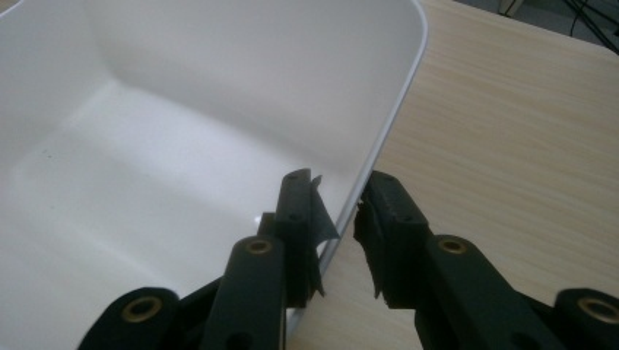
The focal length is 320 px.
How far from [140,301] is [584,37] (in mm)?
1947

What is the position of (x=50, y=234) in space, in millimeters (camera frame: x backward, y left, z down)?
(-228, 187, 43)

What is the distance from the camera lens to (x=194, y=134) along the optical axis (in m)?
0.270

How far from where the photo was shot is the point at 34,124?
0.817ft

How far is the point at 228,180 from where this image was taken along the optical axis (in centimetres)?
25.3

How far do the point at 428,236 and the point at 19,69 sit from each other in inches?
11.54

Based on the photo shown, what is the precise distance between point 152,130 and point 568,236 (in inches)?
13.94

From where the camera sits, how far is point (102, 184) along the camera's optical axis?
247mm

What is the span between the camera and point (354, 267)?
0.231m

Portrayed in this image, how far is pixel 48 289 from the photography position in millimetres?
208

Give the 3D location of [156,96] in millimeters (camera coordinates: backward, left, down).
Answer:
(-283, 136, -70)

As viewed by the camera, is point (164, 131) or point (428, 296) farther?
point (164, 131)

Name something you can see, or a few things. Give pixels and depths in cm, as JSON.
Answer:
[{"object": "tub", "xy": [181, 110], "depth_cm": 27.8}]

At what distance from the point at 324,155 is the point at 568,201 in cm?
21.3

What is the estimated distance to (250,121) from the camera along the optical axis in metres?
0.270

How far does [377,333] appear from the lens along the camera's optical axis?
0.691 ft

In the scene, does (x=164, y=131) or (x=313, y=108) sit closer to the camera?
(x=313, y=108)

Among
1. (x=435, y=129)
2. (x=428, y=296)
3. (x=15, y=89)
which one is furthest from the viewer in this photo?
(x=435, y=129)
